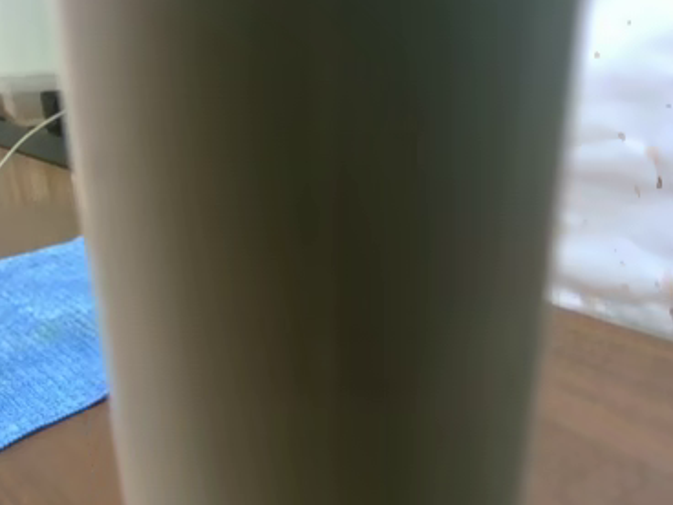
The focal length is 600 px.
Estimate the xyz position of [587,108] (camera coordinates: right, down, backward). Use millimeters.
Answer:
(179, -102, -438)

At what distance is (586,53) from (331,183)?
43.8cm

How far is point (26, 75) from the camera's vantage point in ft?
4.652

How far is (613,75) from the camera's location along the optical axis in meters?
0.421

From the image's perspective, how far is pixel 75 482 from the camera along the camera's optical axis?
0.301 metres

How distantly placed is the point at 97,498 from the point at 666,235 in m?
0.395

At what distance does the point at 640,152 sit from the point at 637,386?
16.0cm

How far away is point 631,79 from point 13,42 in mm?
1437

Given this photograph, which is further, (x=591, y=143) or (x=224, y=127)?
(x=591, y=143)

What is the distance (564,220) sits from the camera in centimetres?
46.7

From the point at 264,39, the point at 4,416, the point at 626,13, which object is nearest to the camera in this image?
the point at 264,39

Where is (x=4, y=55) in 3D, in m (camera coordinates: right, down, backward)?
(-0.785, -0.464, -1.401)

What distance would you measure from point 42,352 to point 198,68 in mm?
422

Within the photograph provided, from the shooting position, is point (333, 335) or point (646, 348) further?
point (646, 348)

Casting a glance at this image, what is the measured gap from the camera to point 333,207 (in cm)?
5.2

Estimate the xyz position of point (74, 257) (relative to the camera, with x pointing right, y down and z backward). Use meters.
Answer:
(-0.255, 0.005, -0.571)

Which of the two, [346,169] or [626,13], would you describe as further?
[626,13]

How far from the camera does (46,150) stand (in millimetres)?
1125

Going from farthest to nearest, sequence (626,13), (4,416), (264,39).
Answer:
(626,13), (4,416), (264,39)

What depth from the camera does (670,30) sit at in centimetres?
39.4

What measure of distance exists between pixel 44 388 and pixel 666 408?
0.384m

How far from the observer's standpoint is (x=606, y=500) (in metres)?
0.290

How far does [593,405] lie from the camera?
363 mm
